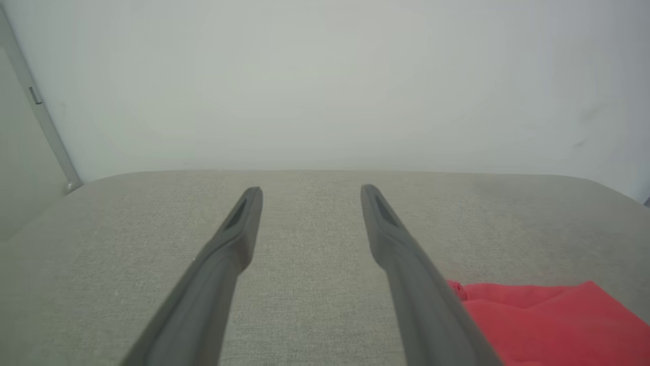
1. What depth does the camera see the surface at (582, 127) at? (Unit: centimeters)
It's roughly 67.8 centimeters from the lens.
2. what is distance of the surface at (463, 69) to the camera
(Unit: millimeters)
It's 568 millimeters away.
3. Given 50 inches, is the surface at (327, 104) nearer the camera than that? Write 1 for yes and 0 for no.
1
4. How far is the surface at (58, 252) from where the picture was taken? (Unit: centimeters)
Roughly 27.3 centimeters from the viewpoint.
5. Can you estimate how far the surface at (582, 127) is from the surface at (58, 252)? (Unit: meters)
About 1.150 meters, straight-line.
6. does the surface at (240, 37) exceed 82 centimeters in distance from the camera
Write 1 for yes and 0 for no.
0
